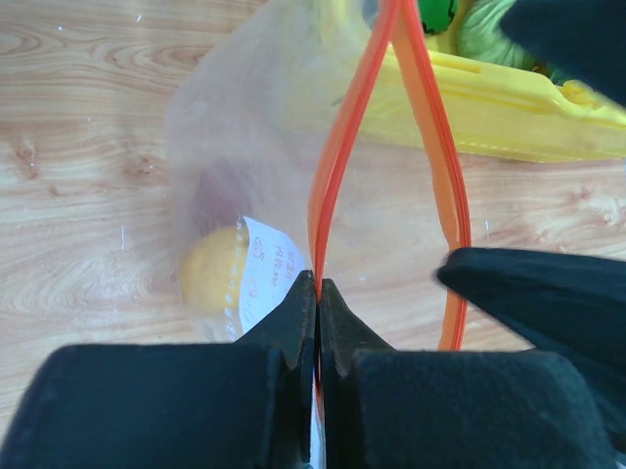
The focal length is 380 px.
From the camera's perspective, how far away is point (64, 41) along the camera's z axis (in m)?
0.325

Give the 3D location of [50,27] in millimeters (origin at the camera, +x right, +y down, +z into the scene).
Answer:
(-229, -179, 322)

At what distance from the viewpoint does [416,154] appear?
45.4 cm

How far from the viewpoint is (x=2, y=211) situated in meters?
0.311

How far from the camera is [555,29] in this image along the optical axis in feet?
0.379

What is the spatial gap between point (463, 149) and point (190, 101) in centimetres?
30.8

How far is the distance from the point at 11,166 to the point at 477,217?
0.493m

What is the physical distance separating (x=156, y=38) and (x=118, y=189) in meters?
0.144

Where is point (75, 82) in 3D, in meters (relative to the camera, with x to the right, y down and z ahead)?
(-0.212, -0.135, 0.329)

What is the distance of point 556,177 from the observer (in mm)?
540

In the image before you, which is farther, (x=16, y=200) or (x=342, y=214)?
(x=342, y=214)

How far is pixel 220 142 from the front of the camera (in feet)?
1.220

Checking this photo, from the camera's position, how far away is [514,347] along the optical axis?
514mm

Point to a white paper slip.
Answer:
(264, 274)

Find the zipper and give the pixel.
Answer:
[342,166]

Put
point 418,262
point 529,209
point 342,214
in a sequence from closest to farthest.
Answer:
point 342,214 < point 418,262 < point 529,209

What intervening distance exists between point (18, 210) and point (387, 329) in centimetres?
37.7

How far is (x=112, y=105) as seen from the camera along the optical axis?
13.35 inches

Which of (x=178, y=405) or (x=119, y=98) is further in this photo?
(x=119, y=98)
